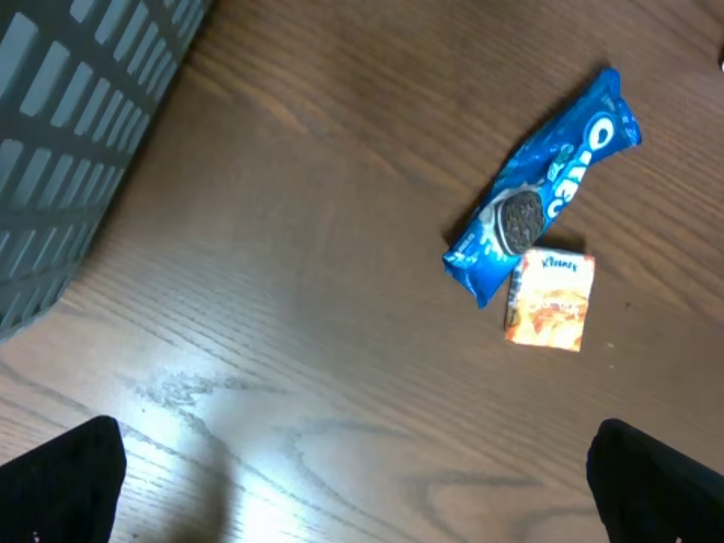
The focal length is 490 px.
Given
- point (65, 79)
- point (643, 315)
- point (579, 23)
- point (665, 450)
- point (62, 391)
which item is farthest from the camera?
point (643, 315)

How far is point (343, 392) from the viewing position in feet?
1.239

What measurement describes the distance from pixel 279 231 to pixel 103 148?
0.428ft

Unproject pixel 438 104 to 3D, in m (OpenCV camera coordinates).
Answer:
(0.057, -0.125, 0.368)

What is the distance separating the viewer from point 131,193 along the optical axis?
343mm

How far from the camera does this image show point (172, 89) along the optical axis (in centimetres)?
34.1

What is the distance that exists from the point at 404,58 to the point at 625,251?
0.233 meters

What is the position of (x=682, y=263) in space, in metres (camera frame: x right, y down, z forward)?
(0.265, -0.007, 0.407)

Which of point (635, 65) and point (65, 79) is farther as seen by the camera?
point (635, 65)

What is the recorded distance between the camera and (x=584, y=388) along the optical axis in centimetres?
40.5

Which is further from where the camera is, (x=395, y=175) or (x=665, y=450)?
(x=395, y=175)

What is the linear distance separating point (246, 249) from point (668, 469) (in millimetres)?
316

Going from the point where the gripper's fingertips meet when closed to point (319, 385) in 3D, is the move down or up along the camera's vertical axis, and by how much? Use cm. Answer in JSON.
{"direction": "down", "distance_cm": 5.3}

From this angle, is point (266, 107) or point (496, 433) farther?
point (496, 433)

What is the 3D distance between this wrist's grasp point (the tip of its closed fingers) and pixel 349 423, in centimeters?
29.7

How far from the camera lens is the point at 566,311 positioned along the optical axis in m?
0.365

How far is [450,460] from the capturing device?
39.4cm

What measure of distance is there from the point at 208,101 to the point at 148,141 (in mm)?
51

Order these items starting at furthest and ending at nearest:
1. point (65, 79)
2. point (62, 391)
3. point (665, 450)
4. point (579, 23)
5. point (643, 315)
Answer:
point (643, 315), point (579, 23), point (62, 391), point (65, 79), point (665, 450)

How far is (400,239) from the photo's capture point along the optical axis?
0.373 metres

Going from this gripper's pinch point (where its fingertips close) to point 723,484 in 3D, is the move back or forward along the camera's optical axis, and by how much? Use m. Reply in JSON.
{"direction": "back", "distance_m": 0.027}

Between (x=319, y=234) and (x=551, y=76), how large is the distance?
216 mm

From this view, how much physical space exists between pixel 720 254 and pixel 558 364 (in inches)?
6.56

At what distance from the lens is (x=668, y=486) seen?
0.073 meters

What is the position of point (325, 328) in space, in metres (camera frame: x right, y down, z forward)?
(-0.028, 0.043, 0.371)

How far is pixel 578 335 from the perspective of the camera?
1.212 feet

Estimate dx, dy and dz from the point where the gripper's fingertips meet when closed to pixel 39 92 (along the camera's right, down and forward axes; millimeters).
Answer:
(-114, -99, 79)
